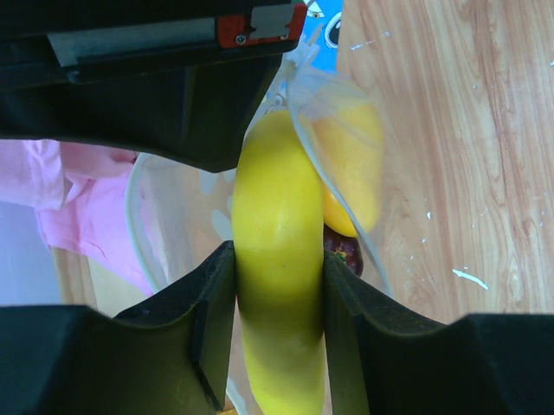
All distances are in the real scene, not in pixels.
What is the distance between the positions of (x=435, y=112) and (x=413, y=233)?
4.74 inches

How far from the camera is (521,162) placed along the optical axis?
0.300 meters

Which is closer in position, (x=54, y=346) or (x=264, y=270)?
(x=54, y=346)

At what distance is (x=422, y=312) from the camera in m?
0.345

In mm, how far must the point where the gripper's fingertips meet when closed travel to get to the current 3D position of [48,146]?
218

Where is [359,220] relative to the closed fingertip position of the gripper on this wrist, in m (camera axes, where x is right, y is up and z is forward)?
(0.053, 0.012, 0.080)

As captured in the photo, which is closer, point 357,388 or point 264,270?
point 357,388

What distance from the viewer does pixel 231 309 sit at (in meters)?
0.117

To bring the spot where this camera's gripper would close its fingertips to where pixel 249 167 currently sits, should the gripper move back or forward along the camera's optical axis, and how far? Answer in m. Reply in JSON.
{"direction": "back", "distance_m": 0.020}

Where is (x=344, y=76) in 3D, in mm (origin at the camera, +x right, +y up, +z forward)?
(67, 144, 362)

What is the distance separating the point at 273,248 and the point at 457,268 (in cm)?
27.5

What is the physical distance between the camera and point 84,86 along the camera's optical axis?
8.6cm

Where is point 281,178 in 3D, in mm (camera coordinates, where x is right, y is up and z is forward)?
(0, 12, 124)

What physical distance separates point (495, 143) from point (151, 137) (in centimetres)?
31.2

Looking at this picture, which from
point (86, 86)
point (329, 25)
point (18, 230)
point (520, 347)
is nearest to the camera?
point (520, 347)

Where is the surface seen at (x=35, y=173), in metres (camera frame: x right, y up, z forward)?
(-0.189, 0.029, 0.256)

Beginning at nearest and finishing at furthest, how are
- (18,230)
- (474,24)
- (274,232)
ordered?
(274,232)
(474,24)
(18,230)

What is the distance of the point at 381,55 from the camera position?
0.345 meters

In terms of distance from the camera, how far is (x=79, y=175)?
1.134ft

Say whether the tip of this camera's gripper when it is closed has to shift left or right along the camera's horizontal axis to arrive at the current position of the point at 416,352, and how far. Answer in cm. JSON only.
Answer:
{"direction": "right", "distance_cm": 1.9}

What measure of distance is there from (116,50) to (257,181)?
0.071 m

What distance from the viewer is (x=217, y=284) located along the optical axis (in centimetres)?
9.8

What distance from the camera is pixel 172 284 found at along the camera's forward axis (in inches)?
3.75

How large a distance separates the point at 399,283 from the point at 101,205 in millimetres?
446

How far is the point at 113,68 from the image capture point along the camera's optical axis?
62 mm

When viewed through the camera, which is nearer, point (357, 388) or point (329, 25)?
point (357, 388)

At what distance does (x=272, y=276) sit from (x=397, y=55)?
30.5cm
